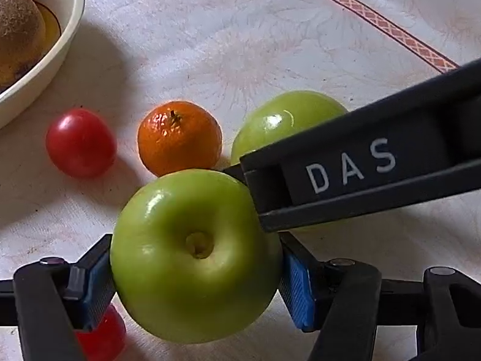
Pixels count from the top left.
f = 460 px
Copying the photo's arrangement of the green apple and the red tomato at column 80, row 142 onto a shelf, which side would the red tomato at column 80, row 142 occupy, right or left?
Left.

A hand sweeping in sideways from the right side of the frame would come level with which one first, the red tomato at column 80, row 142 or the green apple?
The green apple.

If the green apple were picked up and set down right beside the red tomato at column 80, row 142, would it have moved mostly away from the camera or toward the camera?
Away from the camera.

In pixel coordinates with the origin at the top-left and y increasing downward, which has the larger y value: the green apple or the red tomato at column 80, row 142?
The green apple.

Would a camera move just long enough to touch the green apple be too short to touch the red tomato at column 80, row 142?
Yes.

